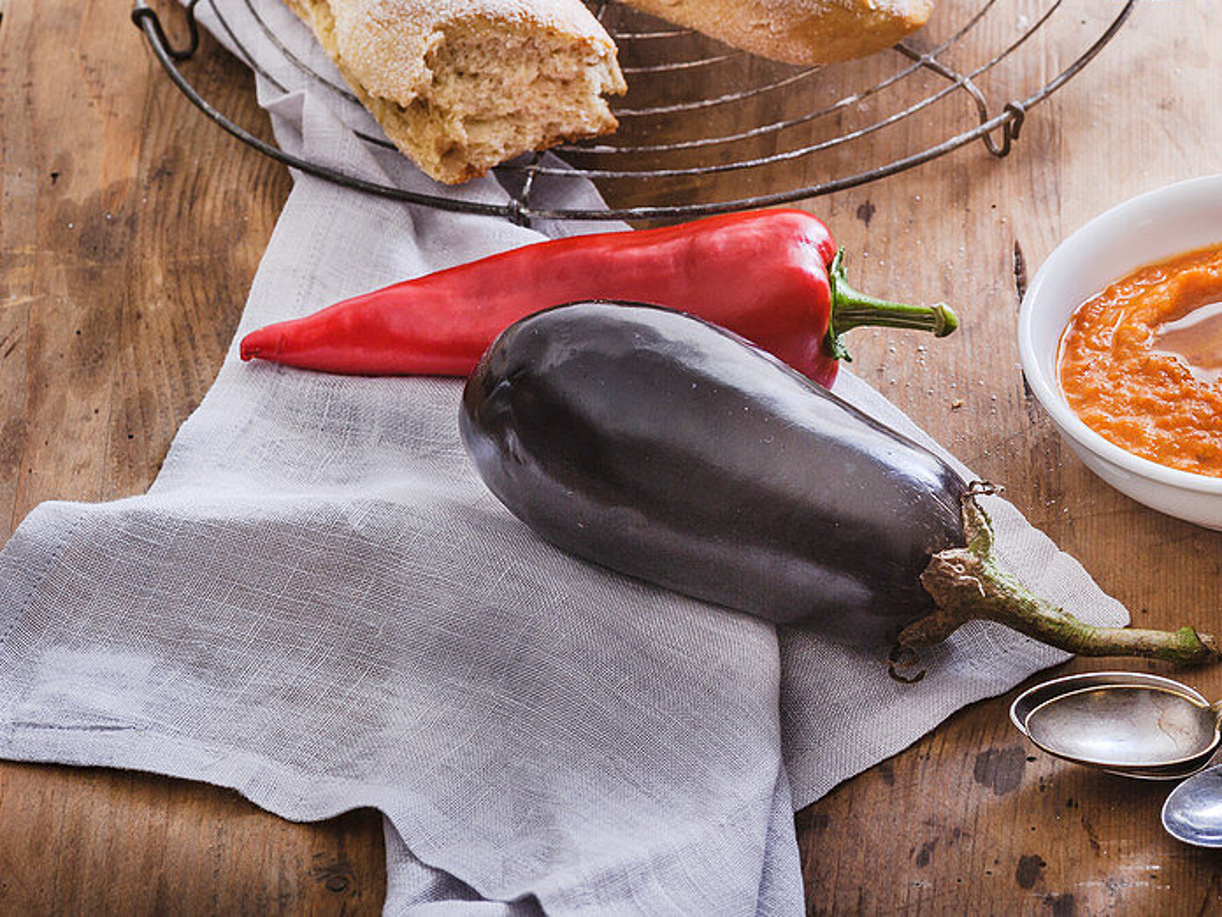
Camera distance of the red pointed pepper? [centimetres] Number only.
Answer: 76.7
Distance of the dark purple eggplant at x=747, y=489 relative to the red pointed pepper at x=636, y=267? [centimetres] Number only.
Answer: 12.4
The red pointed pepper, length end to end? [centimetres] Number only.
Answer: 20.5
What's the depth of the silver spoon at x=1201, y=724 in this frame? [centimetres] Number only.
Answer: 65.5
